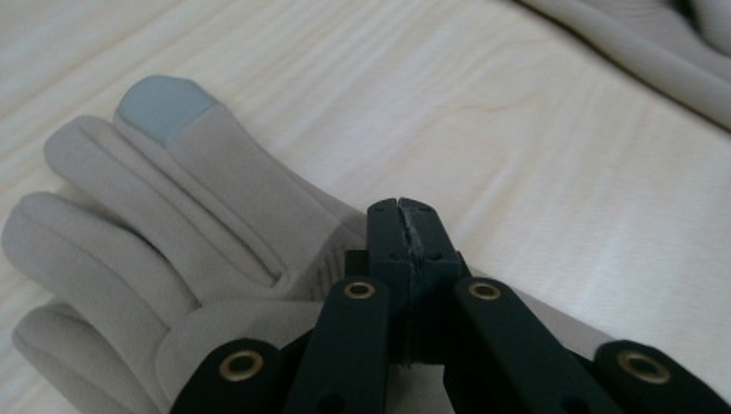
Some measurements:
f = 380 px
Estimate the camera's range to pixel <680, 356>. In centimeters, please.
Approximately 11.2 centimeters.
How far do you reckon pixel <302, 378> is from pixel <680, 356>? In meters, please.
Approximately 0.122 meters.
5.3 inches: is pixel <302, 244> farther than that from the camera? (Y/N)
N.
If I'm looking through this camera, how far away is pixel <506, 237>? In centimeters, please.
Approximately 12.2 centimeters.
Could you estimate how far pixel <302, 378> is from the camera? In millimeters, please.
Approximately 51 millimeters.
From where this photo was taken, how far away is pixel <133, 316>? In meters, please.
Approximately 0.086 meters.
